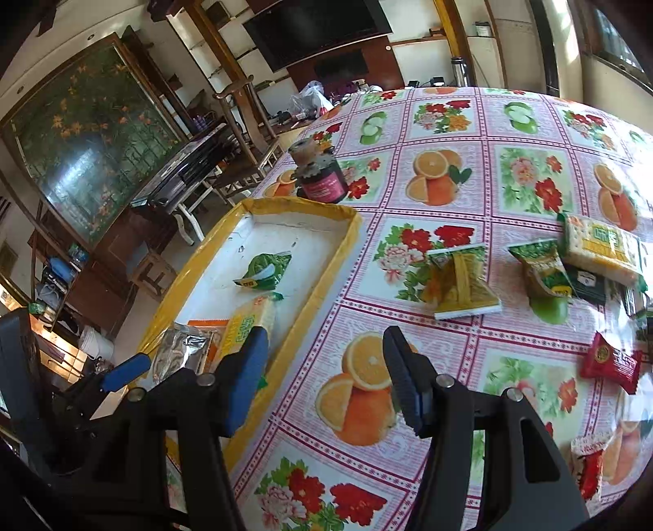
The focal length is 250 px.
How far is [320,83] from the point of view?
6.251 feet

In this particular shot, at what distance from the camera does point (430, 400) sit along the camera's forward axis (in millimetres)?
69

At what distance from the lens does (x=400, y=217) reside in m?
0.261

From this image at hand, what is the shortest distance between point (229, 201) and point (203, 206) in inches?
47.21

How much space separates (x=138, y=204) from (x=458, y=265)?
194.5cm

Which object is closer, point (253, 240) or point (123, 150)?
point (253, 240)

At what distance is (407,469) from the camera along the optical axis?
0.121m

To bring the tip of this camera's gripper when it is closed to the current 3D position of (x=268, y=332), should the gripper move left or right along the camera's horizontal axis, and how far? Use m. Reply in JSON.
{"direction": "left", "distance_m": 0.048}

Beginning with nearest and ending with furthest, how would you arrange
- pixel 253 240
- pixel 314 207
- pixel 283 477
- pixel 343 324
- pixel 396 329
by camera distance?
pixel 396 329 < pixel 283 477 < pixel 343 324 < pixel 314 207 < pixel 253 240

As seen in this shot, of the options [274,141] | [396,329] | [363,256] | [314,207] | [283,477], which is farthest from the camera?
[274,141]

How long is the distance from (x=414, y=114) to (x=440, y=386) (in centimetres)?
39.2

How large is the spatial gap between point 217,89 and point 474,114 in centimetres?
304.5

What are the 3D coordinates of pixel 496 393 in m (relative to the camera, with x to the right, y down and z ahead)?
(0.117, 0.084, 0.125)

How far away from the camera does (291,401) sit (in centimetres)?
18.6

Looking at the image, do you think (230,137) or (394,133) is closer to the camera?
(394,133)

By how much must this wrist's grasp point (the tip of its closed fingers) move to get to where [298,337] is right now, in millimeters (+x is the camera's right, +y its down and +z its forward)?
(-21, 15, 59)

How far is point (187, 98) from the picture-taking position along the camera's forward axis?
2.423m

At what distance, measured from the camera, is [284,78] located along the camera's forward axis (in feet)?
6.591

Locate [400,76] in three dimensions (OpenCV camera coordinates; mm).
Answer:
(663, -1670, 1629)

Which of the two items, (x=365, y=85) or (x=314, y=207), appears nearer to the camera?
(x=314, y=207)

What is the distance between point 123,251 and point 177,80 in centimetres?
236.8

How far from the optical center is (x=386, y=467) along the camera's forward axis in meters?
0.127

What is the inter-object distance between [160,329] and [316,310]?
209 millimetres

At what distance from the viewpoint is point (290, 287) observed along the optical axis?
0.261 m

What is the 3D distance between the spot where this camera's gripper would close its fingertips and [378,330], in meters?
0.081

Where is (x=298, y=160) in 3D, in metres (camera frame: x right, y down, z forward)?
(-0.029, -0.128, 0.276)

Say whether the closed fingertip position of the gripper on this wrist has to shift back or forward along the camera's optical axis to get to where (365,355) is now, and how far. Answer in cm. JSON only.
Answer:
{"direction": "forward", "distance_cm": 5.8}
